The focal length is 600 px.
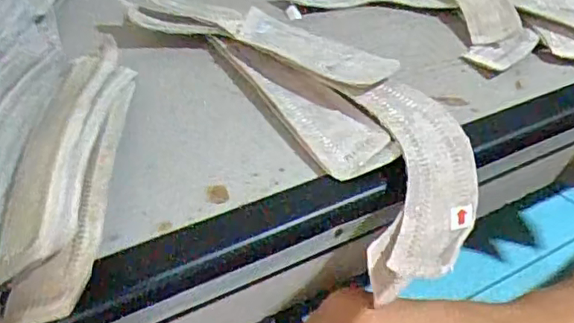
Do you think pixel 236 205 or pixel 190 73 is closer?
pixel 236 205

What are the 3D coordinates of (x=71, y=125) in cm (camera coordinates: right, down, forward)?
(-7.7, -1.3, 21.3)

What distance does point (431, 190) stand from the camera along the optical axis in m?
0.212

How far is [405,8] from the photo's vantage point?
35.8cm

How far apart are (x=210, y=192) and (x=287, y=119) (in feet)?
0.171

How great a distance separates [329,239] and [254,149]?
1.90 inches

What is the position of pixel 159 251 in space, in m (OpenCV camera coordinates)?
(-0.042, 0.030, 0.199)

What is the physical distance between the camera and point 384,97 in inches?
9.66

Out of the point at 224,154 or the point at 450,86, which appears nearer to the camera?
the point at 224,154

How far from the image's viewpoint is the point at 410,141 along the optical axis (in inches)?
8.93

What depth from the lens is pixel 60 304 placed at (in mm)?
162

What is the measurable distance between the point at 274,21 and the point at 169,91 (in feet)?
0.220

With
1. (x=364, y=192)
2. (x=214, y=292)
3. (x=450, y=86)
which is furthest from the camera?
(x=450, y=86)

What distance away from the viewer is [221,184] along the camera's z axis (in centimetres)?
22.4

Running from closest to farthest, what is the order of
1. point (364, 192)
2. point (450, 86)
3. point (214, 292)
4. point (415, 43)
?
1. point (214, 292)
2. point (364, 192)
3. point (450, 86)
4. point (415, 43)

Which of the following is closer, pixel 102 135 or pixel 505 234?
pixel 102 135

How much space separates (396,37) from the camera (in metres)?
0.325

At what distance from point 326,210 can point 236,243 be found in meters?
0.035

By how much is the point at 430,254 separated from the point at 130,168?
113 mm

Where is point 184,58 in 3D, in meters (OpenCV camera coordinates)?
(-0.052, -0.052, 0.303)

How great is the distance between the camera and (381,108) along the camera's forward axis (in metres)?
0.241

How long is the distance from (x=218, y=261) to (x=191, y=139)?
6.3cm

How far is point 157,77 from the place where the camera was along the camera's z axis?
0.939 feet
